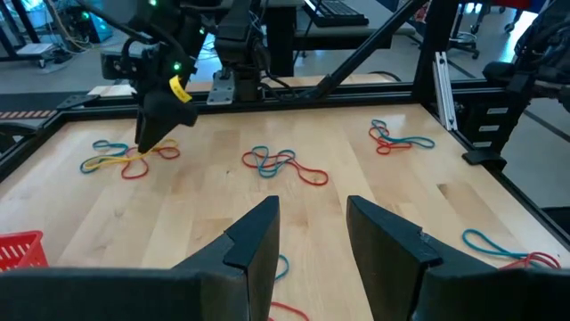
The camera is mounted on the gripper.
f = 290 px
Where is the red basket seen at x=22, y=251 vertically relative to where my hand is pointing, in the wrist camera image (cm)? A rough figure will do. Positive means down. 12
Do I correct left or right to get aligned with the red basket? left
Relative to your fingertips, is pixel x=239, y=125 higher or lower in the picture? higher
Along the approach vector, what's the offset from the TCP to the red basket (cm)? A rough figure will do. 14
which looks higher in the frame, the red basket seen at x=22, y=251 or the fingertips the fingertips
